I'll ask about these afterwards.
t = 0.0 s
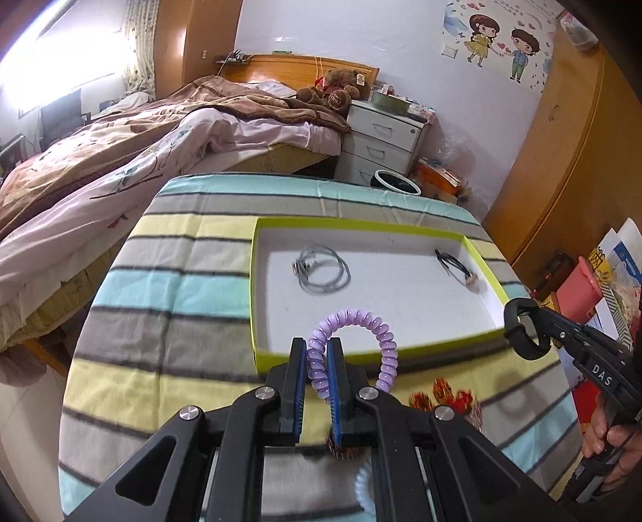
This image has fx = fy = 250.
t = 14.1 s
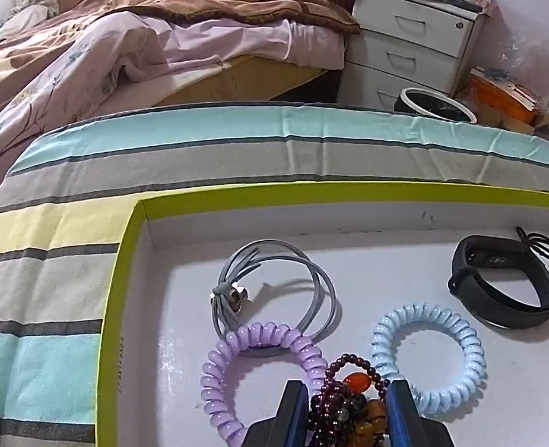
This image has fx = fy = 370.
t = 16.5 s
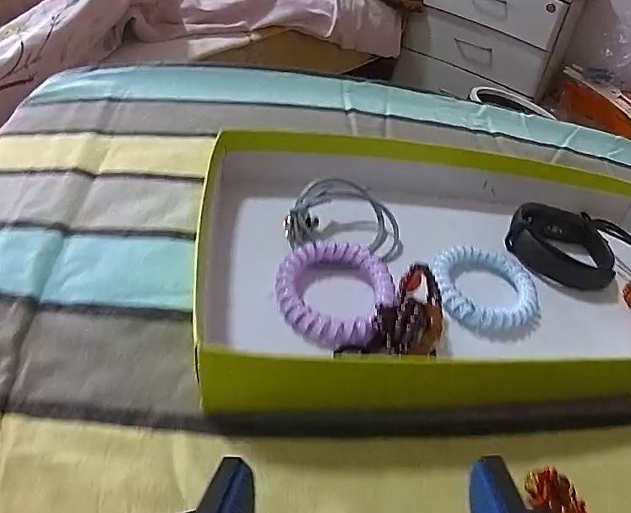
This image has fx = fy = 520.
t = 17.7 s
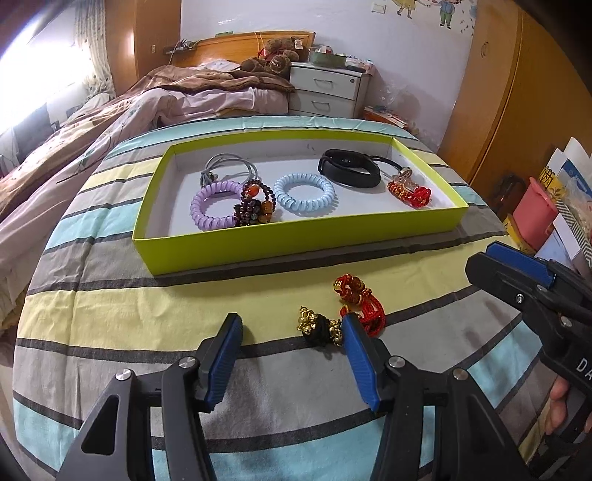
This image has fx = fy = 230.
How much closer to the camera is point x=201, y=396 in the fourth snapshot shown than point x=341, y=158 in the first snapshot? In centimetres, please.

120.4 cm

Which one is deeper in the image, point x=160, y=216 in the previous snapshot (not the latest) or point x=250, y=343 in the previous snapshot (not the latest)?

point x=160, y=216 in the previous snapshot (not the latest)

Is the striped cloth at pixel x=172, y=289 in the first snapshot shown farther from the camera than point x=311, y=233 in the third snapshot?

no

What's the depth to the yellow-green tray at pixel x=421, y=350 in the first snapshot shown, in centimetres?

17.8 cm

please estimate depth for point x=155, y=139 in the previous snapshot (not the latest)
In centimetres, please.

31.4 cm

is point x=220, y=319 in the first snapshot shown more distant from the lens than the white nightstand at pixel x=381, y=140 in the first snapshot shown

no

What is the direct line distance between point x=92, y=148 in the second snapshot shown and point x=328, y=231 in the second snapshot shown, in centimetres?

21.0 cm

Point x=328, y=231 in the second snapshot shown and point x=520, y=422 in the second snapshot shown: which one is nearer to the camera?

point x=520, y=422 in the second snapshot shown

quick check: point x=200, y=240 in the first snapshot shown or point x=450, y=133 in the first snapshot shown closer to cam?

point x=200, y=240 in the first snapshot shown

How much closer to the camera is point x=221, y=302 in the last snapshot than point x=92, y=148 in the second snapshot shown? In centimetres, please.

14.3 cm

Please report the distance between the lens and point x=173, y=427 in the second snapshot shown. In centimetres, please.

12.2 cm

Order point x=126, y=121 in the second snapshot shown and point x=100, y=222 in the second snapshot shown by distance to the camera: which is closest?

point x=100, y=222 in the second snapshot shown

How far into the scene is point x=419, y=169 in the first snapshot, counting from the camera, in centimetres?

127.5 cm

